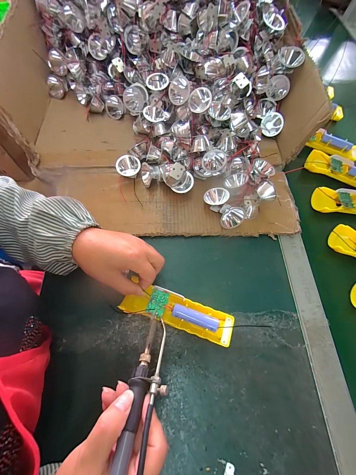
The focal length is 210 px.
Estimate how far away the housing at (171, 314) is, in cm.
29.9
